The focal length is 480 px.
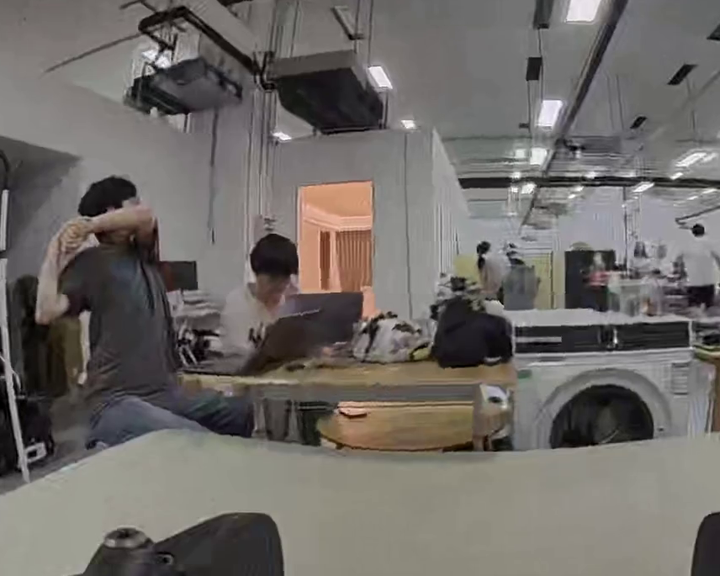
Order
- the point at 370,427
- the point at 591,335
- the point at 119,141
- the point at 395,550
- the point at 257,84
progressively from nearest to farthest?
the point at 395,550
the point at 591,335
the point at 370,427
the point at 119,141
the point at 257,84

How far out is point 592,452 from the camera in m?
1.004

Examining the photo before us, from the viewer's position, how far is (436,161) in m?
6.542

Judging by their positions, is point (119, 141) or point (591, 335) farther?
point (119, 141)

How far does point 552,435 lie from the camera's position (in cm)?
135.9

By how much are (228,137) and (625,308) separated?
5913 mm

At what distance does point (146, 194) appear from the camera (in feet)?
17.640

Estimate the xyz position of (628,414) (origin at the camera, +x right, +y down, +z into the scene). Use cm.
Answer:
(83.9, 41.0, 131.8)

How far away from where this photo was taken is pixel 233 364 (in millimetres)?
1413

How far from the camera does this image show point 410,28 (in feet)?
22.821

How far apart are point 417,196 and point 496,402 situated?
5187 mm

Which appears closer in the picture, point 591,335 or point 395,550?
point 395,550

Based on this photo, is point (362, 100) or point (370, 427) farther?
point (362, 100)

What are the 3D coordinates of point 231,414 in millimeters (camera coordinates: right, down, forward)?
(-465, 437, 1643)

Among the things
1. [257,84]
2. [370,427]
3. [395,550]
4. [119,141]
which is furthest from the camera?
[257,84]

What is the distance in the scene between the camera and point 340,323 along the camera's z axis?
1.648 metres

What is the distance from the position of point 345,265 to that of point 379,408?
4641 mm

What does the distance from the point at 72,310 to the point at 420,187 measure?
209.74 inches

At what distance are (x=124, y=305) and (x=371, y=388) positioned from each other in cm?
96.2

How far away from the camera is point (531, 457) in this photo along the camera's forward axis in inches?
41.14

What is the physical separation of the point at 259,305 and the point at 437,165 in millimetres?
5168

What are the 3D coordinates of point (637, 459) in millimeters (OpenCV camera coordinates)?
(612, 399, 912)

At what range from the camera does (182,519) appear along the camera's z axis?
0.789 metres
